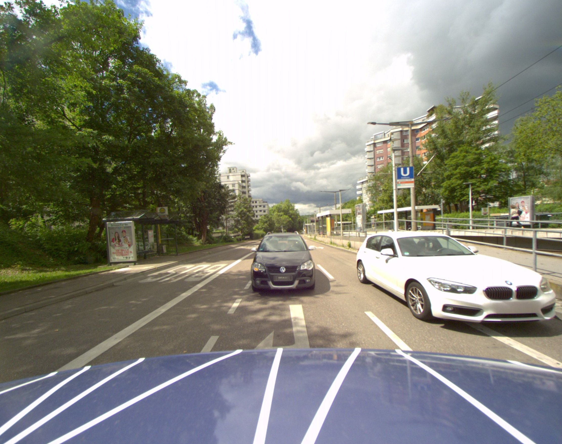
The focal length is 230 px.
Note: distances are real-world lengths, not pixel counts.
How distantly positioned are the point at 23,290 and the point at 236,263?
7.73 metres

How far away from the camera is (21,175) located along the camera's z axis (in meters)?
6.55

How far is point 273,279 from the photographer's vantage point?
524 centimetres

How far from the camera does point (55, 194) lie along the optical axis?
7994mm

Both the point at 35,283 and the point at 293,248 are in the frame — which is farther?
the point at 35,283

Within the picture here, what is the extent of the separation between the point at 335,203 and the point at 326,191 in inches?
126

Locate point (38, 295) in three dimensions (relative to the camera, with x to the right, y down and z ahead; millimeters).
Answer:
(-6935, 2102, 6473)

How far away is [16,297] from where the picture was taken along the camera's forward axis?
635cm

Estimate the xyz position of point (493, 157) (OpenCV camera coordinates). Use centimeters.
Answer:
(3369, -1007, 3722)

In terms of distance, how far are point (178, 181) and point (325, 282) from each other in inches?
482

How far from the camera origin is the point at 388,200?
5434 cm

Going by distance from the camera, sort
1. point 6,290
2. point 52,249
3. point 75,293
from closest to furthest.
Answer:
point 75,293 < point 6,290 < point 52,249

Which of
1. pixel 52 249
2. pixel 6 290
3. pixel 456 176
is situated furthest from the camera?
pixel 456 176

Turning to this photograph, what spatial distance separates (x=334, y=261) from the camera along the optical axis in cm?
1190

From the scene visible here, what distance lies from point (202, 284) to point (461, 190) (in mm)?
46896

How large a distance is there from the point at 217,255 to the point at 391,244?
1450 cm

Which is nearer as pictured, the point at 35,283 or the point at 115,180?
the point at 35,283

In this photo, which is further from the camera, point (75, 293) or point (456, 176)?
point (456, 176)

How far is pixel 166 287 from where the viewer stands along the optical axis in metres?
7.30

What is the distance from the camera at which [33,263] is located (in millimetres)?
11394

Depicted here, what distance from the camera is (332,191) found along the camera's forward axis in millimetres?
48330

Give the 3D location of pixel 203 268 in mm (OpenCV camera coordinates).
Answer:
(-3779, 2287, 11134)

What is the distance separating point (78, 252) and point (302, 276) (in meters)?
15.9
